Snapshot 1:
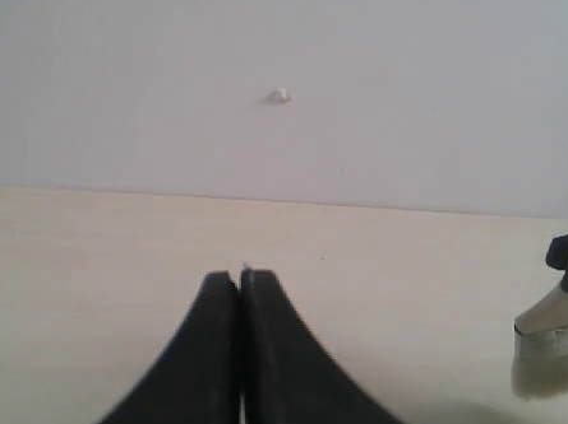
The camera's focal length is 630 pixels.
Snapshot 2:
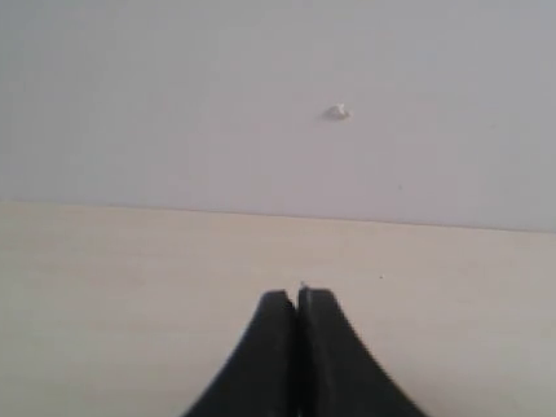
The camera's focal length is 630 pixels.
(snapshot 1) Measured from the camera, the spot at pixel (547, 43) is 0.586 m away.
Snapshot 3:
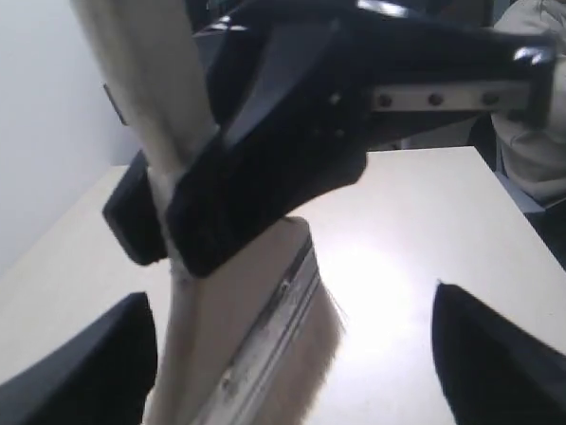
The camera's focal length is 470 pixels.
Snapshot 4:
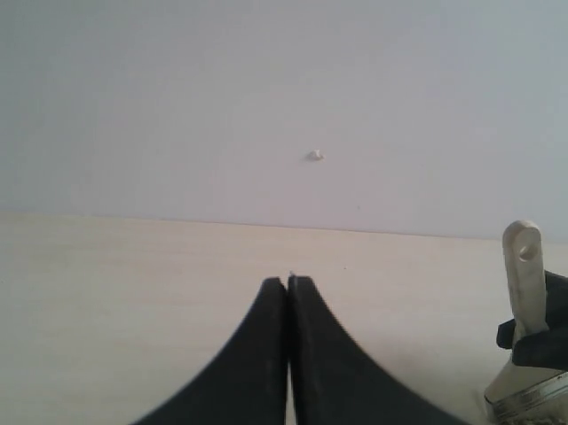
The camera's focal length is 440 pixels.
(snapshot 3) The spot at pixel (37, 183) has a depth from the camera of 0.696 m.
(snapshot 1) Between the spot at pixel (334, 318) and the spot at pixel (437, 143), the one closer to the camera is the spot at pixel (334, 318).
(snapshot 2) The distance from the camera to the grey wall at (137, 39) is 0.539 m.
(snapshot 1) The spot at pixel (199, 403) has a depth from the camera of 0.076 m.
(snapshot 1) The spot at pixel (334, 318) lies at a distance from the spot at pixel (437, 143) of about 0.237 m.
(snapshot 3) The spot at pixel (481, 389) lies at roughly 0.093 m from the camera.
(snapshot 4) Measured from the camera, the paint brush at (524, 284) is 0.262 m away.
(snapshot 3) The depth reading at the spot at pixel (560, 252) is 0.668 m.
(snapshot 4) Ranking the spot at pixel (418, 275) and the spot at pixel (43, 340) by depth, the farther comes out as the spot at pixel (418, 275).
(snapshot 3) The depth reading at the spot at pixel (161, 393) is 0.115 m.
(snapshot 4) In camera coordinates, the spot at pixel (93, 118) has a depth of 0.547 m.
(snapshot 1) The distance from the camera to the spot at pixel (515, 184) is 0.666 m.
